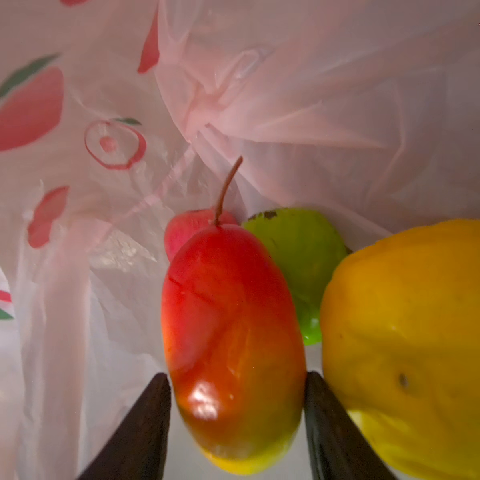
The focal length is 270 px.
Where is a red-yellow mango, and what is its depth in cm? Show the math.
Location: (231, 324)
Edge pixels: (167, 363), (299, 332)
Size in the image = √((299 - 167)² + (363 - 332)²) = 136 px
Actual size ≈ 4.2 cm
Distance from the camera = focal length × actual size / size in the image = 270 × 4.2 / 136 = 8.3 cm
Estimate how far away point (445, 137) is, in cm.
11.2
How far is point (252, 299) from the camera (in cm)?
7.9
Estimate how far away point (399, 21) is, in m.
0.122
